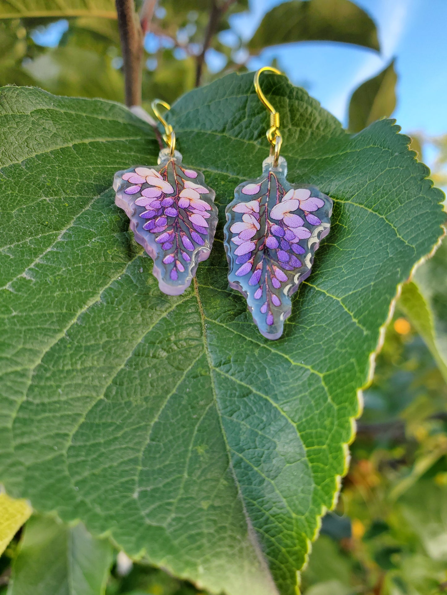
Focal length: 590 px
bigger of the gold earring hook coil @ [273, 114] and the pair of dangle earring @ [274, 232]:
the pair of dangle earring
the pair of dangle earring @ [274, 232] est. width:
0.7in
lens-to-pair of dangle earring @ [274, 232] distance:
4.0in
